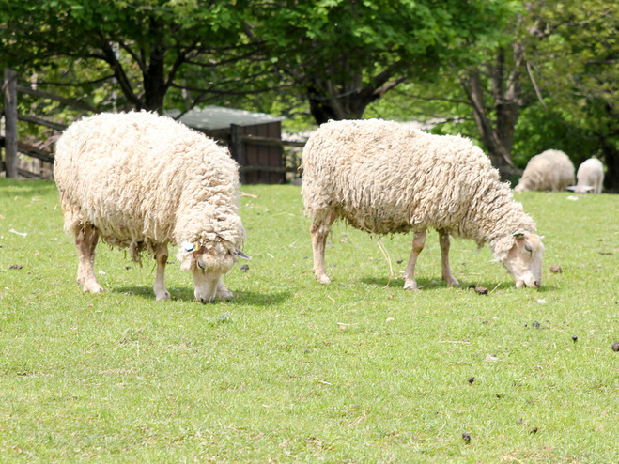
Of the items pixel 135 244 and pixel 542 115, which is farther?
pixel 542 115

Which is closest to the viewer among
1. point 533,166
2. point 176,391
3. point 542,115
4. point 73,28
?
point 176,391

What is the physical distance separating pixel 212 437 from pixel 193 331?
2.23 m

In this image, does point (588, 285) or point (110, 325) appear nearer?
point (110, 325)

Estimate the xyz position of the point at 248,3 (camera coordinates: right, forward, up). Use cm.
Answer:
(-156, 2136, 584)

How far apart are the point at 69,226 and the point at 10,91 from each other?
12.0 m

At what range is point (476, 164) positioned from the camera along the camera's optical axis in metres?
9.66

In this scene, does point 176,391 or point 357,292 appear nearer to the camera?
point 176,391

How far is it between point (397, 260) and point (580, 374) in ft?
17.1

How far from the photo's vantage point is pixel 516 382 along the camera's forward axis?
6.07 meters

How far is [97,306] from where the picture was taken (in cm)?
779

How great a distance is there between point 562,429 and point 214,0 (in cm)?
1716

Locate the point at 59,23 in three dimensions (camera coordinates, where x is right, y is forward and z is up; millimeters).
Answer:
(-6183, 20402, 5179)

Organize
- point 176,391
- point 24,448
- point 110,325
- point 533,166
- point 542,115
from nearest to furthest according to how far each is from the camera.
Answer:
point 24,448, point 176,391, point 110,325, point 533,166, point 542,115

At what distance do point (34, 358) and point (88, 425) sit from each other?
54.7 inches

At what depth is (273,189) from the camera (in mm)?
19956

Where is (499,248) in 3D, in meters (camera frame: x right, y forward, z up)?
(2.09, 9.53, -0.18)

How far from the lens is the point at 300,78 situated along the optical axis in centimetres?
2482

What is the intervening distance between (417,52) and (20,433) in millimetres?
18305

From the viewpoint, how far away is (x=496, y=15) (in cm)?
2324

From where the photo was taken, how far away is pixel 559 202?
19.0 m

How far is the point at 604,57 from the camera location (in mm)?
30702

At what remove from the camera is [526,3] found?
28.2m
